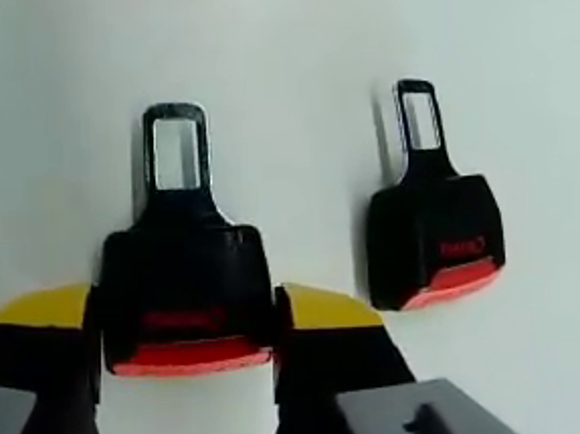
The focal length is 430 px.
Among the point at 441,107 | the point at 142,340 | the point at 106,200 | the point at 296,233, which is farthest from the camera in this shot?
the point at 441,107

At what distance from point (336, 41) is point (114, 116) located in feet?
0.335

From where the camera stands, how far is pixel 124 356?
11.4 cm

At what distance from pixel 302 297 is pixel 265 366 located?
0.053 m

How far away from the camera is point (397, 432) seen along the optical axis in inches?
2.57

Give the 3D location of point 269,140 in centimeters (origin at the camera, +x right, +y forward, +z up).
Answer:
(-0.8, 16.2, 2.9)

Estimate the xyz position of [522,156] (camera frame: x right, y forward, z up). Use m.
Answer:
(0.131, 0.212, 0.024)

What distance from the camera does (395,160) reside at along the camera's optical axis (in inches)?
7.11

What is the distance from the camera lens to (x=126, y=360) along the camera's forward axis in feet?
0.375

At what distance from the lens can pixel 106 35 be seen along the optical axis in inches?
5.69

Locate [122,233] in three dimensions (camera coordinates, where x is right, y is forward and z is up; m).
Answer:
(-0.052, 0.128, -0.006)

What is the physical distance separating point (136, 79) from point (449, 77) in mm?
151

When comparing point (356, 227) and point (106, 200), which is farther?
point (356, 227)

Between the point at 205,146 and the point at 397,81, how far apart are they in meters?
0.096

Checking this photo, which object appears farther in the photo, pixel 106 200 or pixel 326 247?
pixel 326 247

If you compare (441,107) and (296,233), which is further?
(441,107)

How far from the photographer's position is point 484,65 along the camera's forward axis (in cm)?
21.2

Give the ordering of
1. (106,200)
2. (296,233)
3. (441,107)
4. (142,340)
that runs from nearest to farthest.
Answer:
(142,340)
(106,200)
(296,233)
(441,107)

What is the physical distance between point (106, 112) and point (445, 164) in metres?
0.135

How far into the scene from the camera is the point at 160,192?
13.9 cm

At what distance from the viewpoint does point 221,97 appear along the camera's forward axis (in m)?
0.158

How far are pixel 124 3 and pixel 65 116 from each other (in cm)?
5.5

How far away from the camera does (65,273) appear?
0.131m
